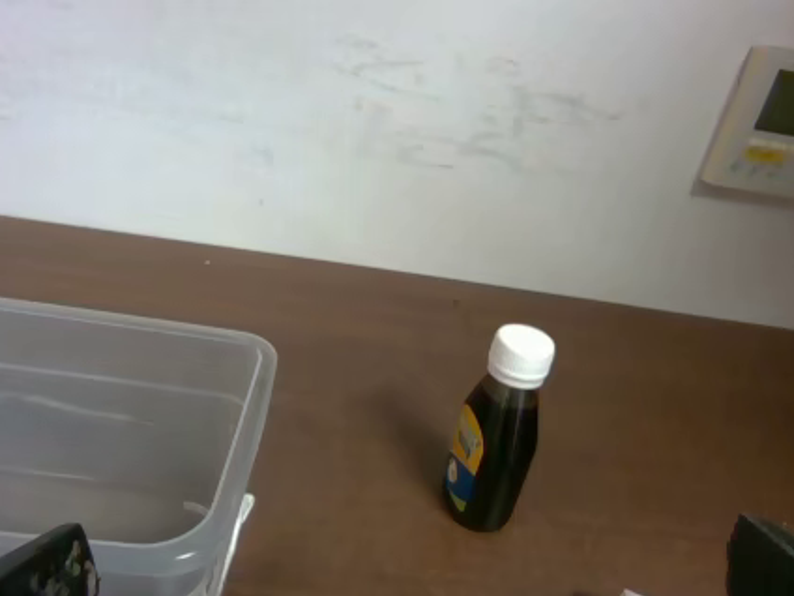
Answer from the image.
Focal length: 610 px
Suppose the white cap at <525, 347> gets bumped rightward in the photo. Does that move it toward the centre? No.
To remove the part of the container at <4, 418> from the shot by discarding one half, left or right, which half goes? Left.
